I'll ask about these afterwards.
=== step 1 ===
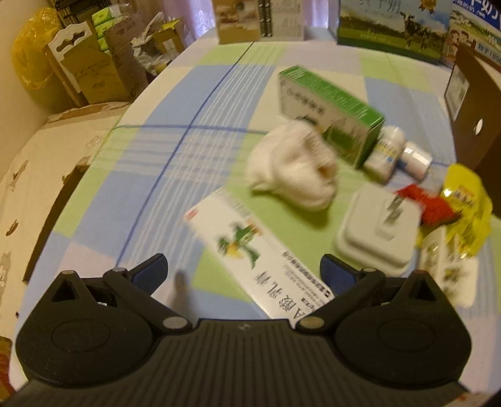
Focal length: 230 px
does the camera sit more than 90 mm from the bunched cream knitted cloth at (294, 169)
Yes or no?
Yes

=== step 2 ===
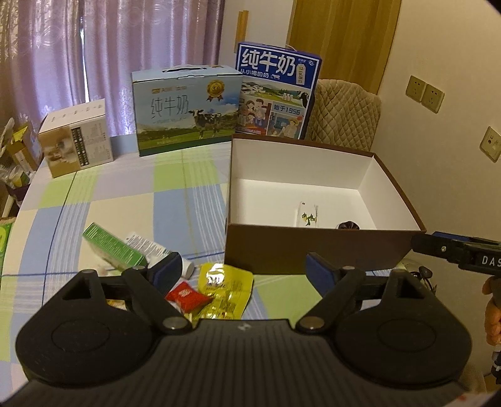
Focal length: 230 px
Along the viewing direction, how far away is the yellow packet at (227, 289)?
Around 315 mm.

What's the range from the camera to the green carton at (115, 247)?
I'd estimate 300 mm.

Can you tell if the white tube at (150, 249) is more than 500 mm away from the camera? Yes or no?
No

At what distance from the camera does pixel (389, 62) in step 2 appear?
It's 729 mm away.

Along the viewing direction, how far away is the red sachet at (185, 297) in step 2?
The red sachet at (185, 297) in step 2 sits about 292 mm away.

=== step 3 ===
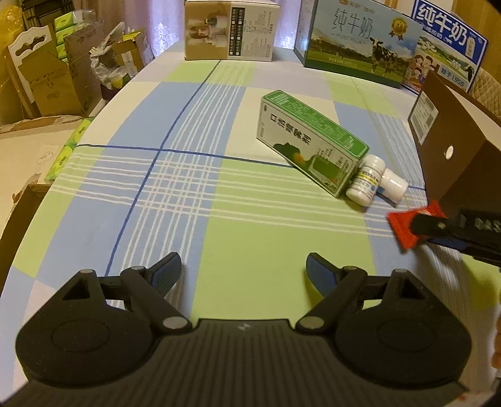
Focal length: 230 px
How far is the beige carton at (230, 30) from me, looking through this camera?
Roughly 365 mm.

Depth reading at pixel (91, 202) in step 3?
About 194 mm from the camera.

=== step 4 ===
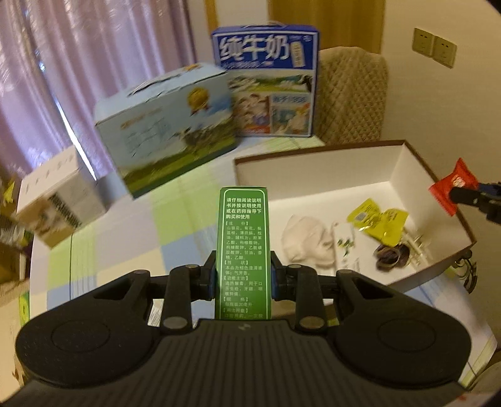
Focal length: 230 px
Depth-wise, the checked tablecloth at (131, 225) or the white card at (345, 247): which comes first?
The white card, by the look of it.

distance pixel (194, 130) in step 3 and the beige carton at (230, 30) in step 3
roughly 266 mm

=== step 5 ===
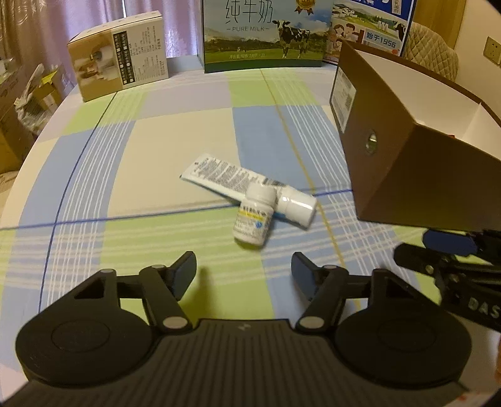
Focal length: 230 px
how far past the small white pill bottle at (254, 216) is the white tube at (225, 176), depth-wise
Around 56 mm, I think.

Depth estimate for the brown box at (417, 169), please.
151 mm.

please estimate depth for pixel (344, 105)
275 mm from the camera.

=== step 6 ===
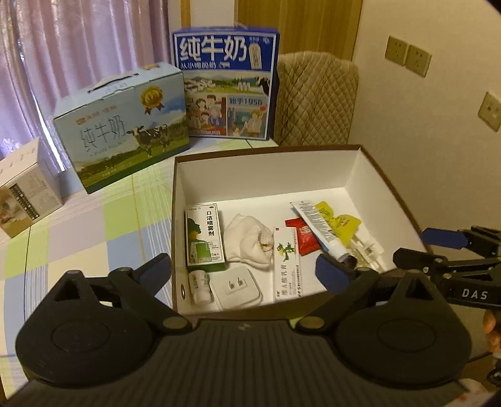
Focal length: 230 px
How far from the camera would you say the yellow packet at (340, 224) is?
Approximately 385 mm.

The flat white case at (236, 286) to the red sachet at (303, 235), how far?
I get 141 mm.

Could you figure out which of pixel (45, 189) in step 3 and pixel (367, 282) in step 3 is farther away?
My answer is pixel (45, 189) in step 3.

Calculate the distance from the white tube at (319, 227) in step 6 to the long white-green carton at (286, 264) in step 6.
Looks like 88 mm.

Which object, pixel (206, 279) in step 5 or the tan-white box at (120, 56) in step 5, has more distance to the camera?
I'd go with the tan-white box at (120, 56) in step 5.

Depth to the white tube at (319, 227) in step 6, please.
Looks like 372 mm.

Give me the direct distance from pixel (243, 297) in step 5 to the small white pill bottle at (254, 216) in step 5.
Looks like 65 mm.

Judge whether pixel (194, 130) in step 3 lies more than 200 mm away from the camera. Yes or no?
Yes

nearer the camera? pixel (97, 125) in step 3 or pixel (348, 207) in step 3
That would be pixel (348, 207) in step 3.

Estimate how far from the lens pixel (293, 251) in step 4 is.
About 356 mm.

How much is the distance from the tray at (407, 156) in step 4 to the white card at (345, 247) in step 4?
Somewhere around 229 mm.

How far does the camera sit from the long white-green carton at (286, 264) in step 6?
It's roughly 336 mm from the lens.

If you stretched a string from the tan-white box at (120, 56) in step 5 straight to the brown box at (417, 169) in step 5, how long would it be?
Around 460 mm.

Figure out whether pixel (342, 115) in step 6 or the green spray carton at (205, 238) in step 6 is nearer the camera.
The green spray carton at (205, 238) in step 6 is closer.

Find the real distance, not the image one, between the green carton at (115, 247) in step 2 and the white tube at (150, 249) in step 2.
Roughly 75 mm.

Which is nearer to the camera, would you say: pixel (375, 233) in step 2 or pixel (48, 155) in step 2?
Pretty sure it's pixel (375, 233) in step 2.

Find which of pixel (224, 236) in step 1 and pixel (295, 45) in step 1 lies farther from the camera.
The more distant is pixel (295, 45) in step 1.

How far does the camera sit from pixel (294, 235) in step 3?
Depth: 192 mm.

